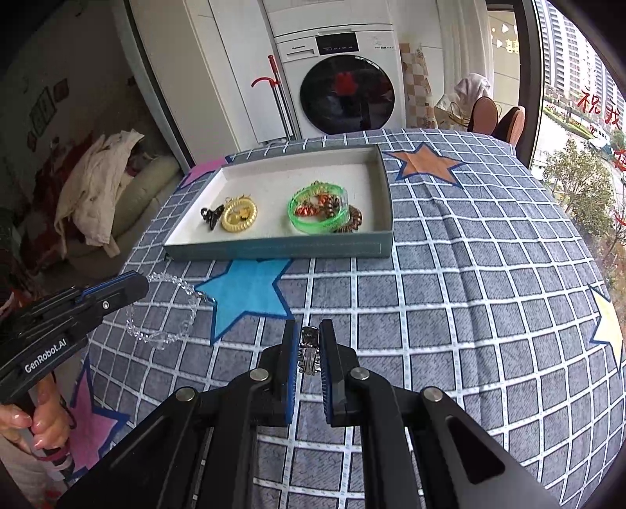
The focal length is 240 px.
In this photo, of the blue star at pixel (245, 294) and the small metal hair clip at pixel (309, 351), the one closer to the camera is the small metal hair clip.
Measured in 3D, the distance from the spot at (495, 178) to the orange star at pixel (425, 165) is 12.9 centimeters.
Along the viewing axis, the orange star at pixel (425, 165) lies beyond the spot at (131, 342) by 9.6 centimeters.
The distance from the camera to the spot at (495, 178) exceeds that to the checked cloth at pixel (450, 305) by 9.8 centimeters.
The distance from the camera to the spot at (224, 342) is 21.6 centimeters.
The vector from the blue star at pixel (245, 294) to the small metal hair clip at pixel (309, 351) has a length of 15.1 centimeters.
